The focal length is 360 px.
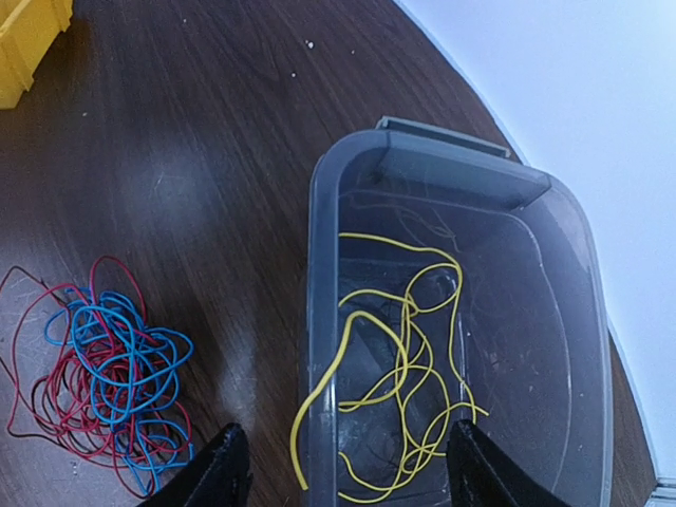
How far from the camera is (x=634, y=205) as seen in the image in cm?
30.3

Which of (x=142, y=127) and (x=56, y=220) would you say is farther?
(x=142, y=127)

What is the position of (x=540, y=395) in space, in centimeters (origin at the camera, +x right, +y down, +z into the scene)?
(13.9, 10.2, 21.4)

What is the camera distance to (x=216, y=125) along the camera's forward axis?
0.277 m

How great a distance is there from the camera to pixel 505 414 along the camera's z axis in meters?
0.238

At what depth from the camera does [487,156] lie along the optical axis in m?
0.171

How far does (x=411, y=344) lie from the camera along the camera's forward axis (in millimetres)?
262

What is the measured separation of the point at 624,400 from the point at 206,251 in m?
0.503

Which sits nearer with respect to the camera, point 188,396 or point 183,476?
point 183,476

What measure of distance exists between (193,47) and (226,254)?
0.221 metres

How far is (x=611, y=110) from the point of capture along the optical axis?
0.285m

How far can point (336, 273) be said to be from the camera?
0.412 feet

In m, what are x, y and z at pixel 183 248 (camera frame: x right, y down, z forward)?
(-0.114, -0.002, 0.239)

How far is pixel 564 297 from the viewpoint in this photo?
8.15 inches

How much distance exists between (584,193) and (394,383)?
0.316 m

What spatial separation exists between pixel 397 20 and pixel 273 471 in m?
0.509
